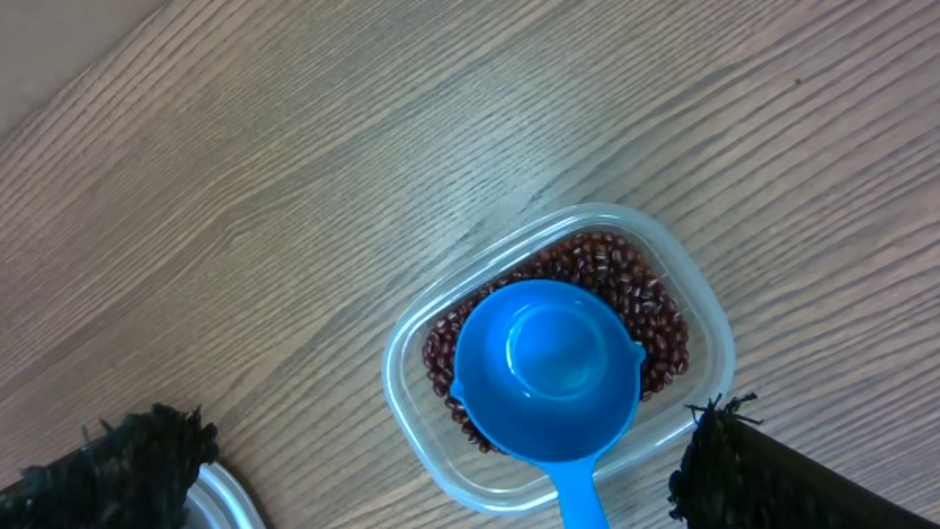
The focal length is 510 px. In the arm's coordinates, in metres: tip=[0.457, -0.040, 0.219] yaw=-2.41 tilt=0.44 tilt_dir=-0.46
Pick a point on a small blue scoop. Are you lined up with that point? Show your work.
Small blue scoop: at (548, 352)
Spot straight below the gripper: (504, 311)
Gap right in the picture ≈ 0.023 m
Gap up in the picture ≈ -0.024 m
Picture right, in the arm's axes = (cos(yaw), sin(yaw)) = (cos(-2.41), sin(-2.41)) = (-0.744, -0.668)
Picture up, in the arm's axes = (-sin(yaw), cos(yaw)) = (0.668, -0.744)
Move = gap right × picture right + gap up × picture up = 0.023 × (-0.744, -0.668) + (-0.024) × (0.668, -0.744) = (-0.033, 0.002) m
Target = tip + move = (0.457, -0.040) + (-0.033, 0.002) = (0.424, -0.038) m
Length of the move = √((-0.033)² + 0.002²) = 0.033 m
Lined up (within 0.02 m)? 0.033 ≥ 0.02, so no
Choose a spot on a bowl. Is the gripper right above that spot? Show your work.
Bowl: at (495, 484)
Spot straight below the gripper: (504, 311)
Gap right in the picture ≈ -0.004 m
Gap up in the picture ≈ -0.089 m
Picture right, in the arm's axes = (cos(yaw), sin(yaw)) = (cos(-2.41), sin(-2.41)) = (-0.744, -0.668)
Picture up, in the arm's axes = (-sin(yaw), cos(yaw)) = (0.668, -0.744)
Move = gap right × picture right + gap up × picture up = -0.004 × (-0.744, -0.668) + (-0.089) × (0.668, -0.744) = (-0.056, 0.069) m
Target = tip + move = (0.457, -0.040) + (-0.056, 0.069) = (0.401, 0.029) m
Length of the move = √((-0.056)² + 0.069²) = 0.089 m
Lined up (within 0.02 m)? 0.089 ≥ 0.02, so no
